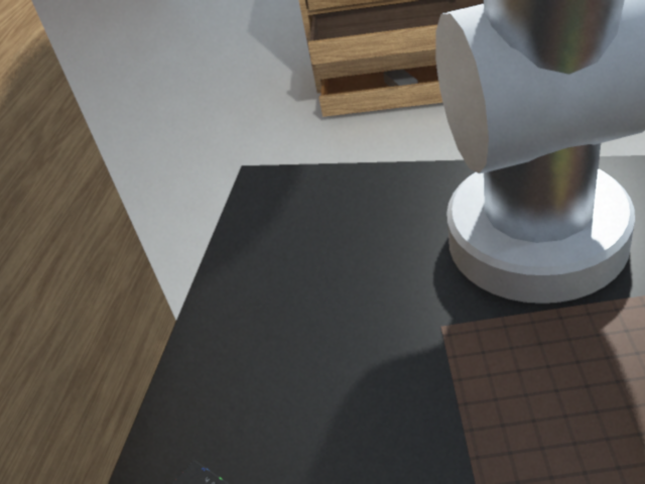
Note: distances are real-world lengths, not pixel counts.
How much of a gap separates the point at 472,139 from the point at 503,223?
0.264ft

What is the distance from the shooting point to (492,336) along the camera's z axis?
1.604 feet

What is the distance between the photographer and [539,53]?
1.303 ft

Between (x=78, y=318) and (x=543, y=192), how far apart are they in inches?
17.22

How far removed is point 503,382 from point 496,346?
29 millimetres

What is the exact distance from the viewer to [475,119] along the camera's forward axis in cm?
43.3

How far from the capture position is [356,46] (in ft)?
6.230

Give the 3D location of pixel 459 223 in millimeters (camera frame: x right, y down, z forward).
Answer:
(98, -13, 526)

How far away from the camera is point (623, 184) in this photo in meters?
0.579

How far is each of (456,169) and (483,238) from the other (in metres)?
0.133

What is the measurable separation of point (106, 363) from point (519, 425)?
0.443 metres

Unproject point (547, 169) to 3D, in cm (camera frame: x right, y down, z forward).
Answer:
(14.1, -4.5, 45.7)

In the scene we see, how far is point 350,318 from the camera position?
1.719 ft

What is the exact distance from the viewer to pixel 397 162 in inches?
25.59

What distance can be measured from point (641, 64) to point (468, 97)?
0.321 feet

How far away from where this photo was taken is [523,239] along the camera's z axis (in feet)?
1.645

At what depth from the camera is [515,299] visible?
1.654 feet

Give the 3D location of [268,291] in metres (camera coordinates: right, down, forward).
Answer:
(-0.040, 0.038, 0.558)
